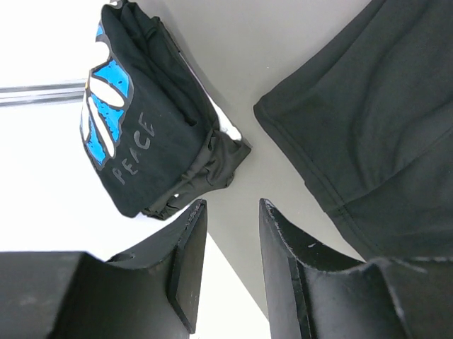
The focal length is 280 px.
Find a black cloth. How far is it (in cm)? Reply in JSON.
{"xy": [361, 119], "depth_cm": 23.3}
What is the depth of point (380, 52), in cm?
21.2
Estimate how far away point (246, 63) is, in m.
0.295
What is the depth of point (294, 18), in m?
0.250
